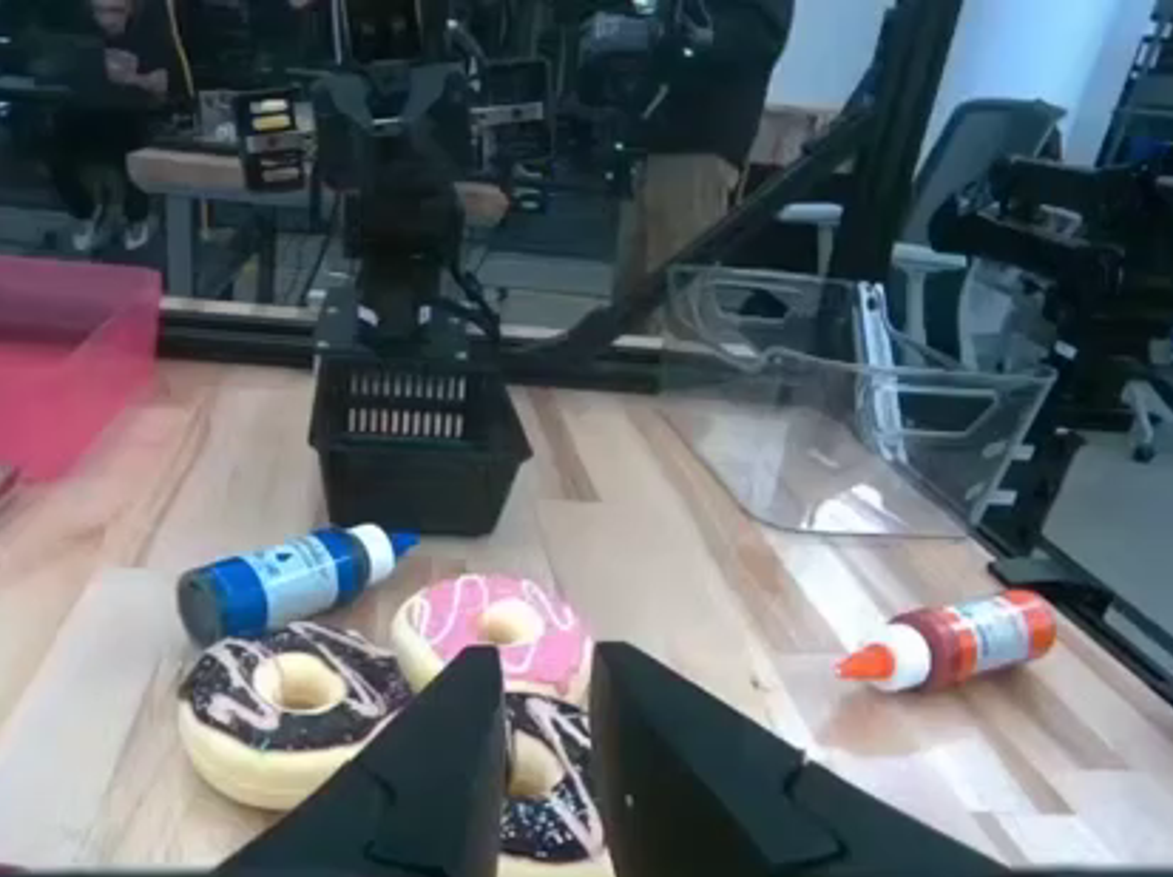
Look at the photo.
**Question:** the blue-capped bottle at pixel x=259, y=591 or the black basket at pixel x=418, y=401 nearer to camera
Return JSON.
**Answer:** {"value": "blue-capped bottle"}

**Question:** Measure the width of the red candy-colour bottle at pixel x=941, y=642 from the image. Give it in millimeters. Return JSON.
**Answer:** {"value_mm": 33}

